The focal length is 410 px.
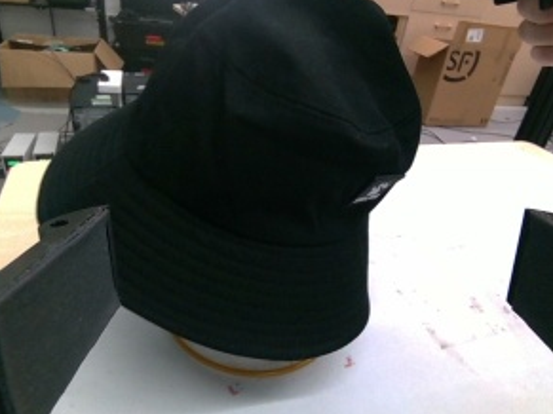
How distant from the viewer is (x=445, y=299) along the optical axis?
42.1 cm

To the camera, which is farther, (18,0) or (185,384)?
(18,0)

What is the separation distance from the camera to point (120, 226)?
0.756ft

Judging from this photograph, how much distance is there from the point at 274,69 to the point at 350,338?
175mm

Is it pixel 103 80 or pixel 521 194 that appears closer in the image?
pixel 521 194

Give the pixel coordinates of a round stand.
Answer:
(244,363)

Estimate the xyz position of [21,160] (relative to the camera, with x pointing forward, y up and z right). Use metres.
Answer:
(1.551, 0.178, -0.971)

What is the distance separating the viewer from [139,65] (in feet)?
9.07

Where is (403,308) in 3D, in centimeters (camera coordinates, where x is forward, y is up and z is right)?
(40.2, -9.9, 12.3)

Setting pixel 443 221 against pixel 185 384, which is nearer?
pixel 185 384

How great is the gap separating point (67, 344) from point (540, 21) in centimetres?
33.2

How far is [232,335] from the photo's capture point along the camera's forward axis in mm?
235

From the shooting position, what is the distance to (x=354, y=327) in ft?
0.90

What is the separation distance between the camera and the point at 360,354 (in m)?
0.35

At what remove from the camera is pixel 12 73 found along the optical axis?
2.25 metres

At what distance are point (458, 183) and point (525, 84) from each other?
328.9 centimetres

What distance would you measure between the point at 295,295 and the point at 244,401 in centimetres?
11.1

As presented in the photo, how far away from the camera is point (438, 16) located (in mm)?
2728
